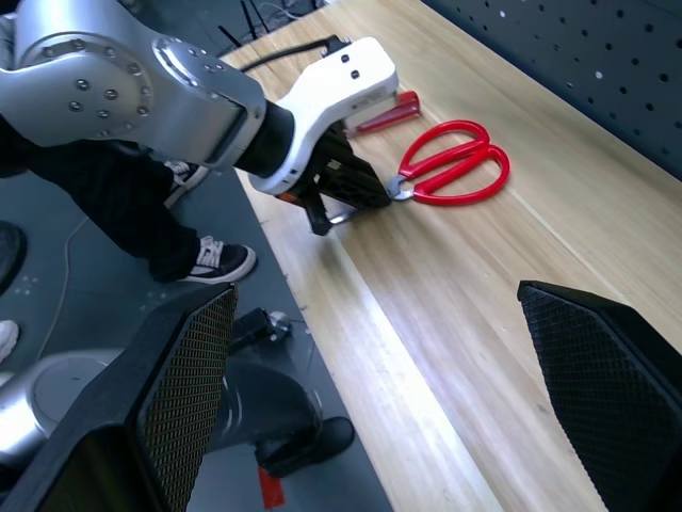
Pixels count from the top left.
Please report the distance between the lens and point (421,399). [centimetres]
Roughly 27.1 centimetres.
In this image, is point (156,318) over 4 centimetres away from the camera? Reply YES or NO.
YES.
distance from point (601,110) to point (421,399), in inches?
Roughly 10.8 inches.
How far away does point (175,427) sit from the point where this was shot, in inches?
Roughly 2.7 inches.
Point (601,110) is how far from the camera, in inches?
Roughly 13.4 inches.
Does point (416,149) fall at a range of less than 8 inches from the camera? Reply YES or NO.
NO.
